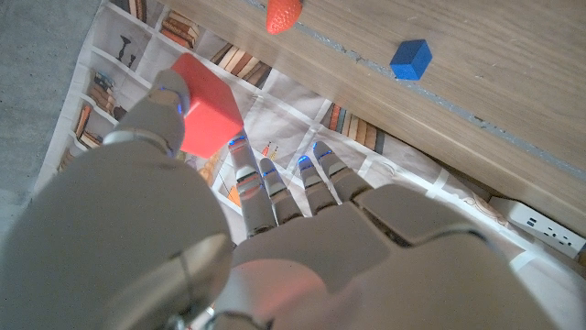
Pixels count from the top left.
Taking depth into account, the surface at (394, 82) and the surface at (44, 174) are 119.0 cm apart.
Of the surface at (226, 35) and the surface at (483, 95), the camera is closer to the surface at (483, 95).
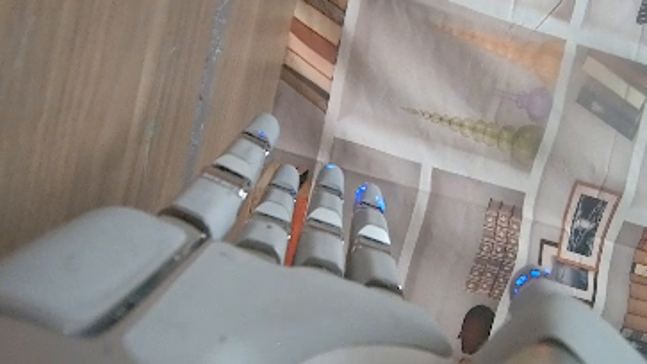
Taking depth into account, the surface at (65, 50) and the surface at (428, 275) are 51.0 cm apart.
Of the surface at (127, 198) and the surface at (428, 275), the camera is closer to the surface at (127, 198).
